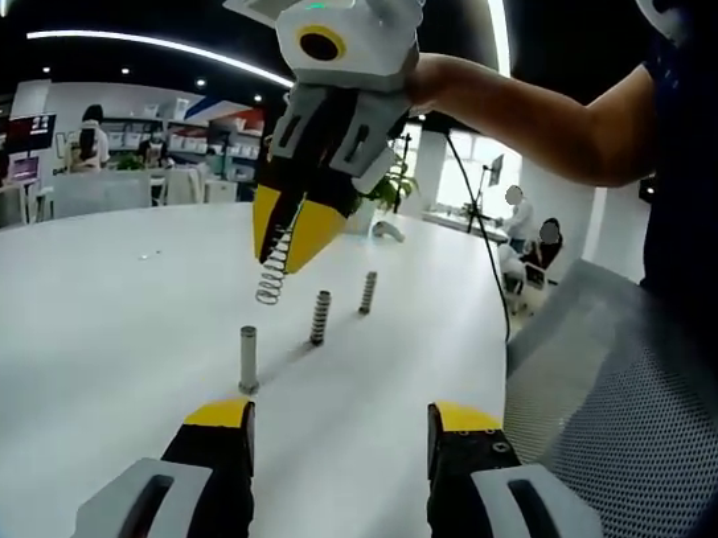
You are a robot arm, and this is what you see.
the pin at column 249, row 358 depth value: 18.8 centimeters
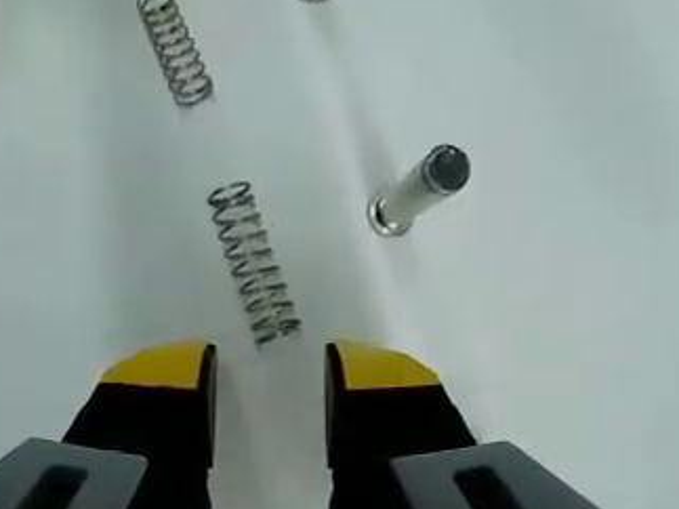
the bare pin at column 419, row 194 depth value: 10.9 centimeters
